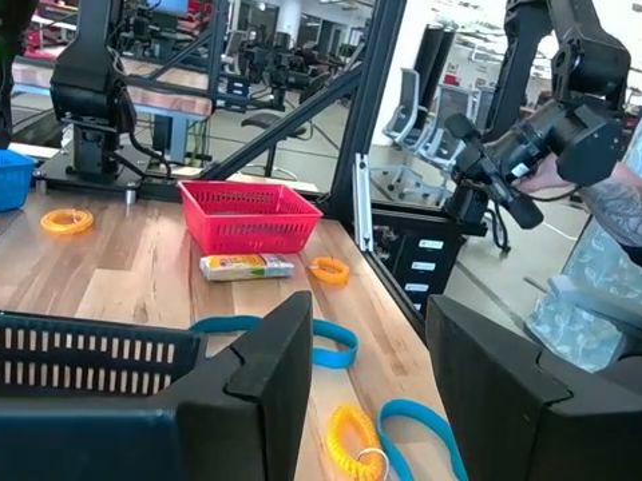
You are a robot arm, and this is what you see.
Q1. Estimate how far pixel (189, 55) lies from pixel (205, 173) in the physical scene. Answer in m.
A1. Roughly 1.423 m in a straight line.

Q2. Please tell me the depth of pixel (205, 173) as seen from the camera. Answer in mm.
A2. It's roughly 638 mm from the lens.

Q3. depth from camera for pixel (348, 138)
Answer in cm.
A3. 64.9 cm.

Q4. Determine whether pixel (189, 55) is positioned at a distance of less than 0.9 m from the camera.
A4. no

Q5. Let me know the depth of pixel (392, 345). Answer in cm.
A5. Roughly 41.3 cm from the viewpoint.

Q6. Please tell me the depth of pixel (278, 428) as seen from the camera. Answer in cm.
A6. 6.9 cm, roughly.

